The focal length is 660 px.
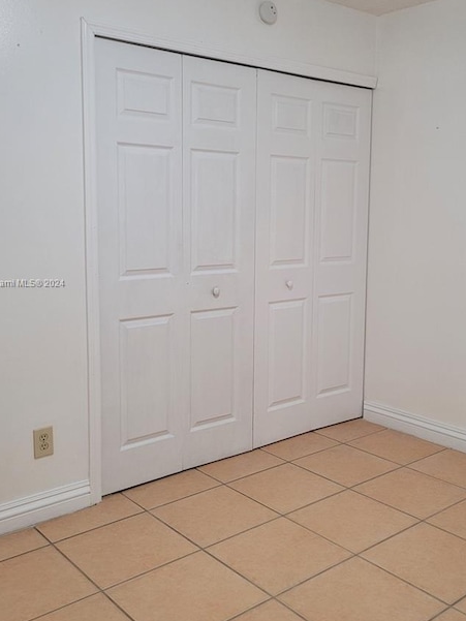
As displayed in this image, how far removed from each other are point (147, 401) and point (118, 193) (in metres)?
0.95

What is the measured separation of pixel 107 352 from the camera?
291 cm

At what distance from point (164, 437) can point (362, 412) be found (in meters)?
1.43

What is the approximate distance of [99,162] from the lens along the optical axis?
276cm

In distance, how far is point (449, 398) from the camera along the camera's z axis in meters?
3.50

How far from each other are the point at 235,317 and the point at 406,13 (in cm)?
191

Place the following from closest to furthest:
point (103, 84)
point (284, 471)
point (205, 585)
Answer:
point (205, 585) → point (103, 84) → point (284, 471)

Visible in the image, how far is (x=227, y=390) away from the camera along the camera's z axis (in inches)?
132

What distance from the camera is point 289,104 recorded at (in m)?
3.38

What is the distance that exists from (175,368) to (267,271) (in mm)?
719

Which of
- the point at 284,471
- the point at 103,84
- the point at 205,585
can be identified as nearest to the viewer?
the point at 205,585

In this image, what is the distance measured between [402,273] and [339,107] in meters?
0.99

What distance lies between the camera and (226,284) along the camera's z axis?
326 cm

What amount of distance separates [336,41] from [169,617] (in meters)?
2.88

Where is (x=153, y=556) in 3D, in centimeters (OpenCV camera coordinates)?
(-29, 90, 247)

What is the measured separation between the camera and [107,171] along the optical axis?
2.79 metres

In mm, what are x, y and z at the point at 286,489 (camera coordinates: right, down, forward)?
(247, 814, 3032)

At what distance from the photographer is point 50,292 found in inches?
105

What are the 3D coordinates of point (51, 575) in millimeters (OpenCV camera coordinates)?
(-631, 919, 2361)

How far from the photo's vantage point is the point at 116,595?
2.24 m

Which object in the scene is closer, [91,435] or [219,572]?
[219,572]

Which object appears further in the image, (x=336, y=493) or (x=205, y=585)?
(x=336, y=493)

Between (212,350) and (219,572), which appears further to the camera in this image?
(212,350)
